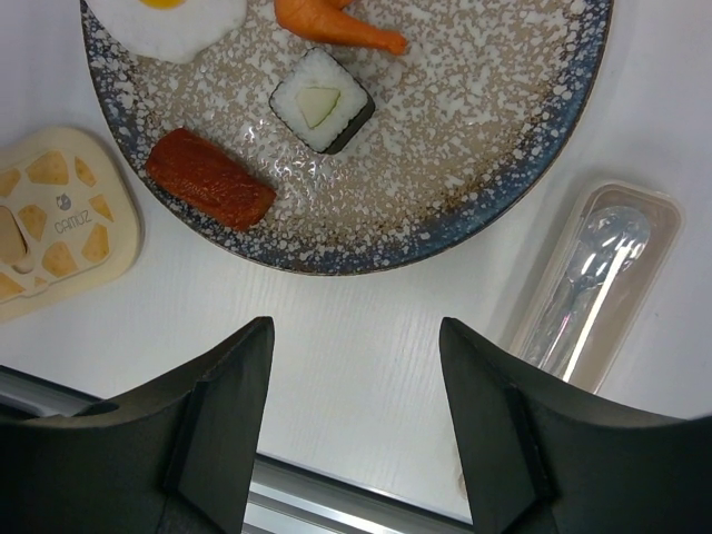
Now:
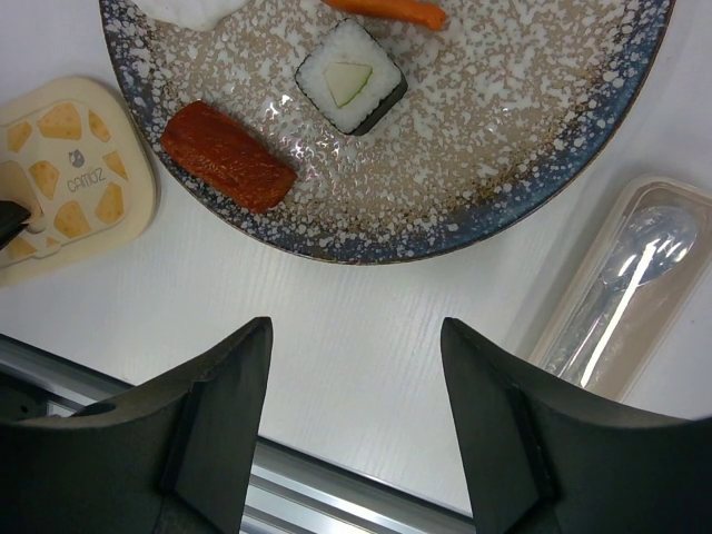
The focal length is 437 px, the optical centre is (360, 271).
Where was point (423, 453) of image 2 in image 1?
[411, 458]
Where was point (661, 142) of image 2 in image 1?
[612, 148]
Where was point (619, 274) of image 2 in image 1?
[582, 272]
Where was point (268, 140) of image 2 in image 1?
[248, 162]
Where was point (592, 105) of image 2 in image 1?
[545, 116]
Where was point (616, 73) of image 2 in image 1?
[565, 87]
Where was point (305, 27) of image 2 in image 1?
[277, 56]
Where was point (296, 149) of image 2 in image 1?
[275, 169]
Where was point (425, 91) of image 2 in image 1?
[392, 110]
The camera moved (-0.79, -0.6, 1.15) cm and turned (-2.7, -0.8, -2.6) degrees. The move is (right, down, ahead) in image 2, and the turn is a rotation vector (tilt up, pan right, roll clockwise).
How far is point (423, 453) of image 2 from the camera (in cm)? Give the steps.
Match in image 1: (411, 458)
Lens distortion: small
Without the rotation = (411, 458) rotated by (2.7, 0.8, 2.6) degrees = (408, 437)
Parallax in y = 437 - 453 = -16 px
Pixels from centre = 437 - 271 = 166 px
Depth = (focal length * move down - pixels from centre * move ahead) / parallax = (437 * (-0.6) - 166 * 1.15) / (-16) = (-262.2 - 190.9) / (-16) = -453.1 / (-16) = 28.3 cm
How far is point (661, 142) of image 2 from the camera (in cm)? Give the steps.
Match in image 1: (612, 148)
Lens distortion: small
Without the rotation = (612, 148) rotated by (2.7, 0.8, 2.6) degrees = (630, 136)
Parallax in x = 630 - 661 = -31 px
Pixels from centre = 630 - 360 = 270 px
Depth = (focal length * move right - pixels from centre * move ahead) / parallax = (437 * (-0.79) - 270 * 1.15) / (-31) = (-345.23 - 310.5) / (-31) = -655.73 / (-31) = 21.2 cm
